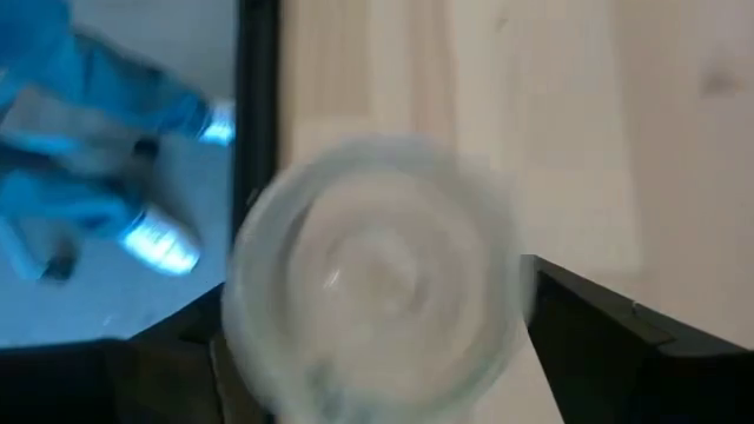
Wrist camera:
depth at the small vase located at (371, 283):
203 mm.
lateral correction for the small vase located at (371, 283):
Left.
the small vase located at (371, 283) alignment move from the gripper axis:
13 mm to the left, then 51 mm down.
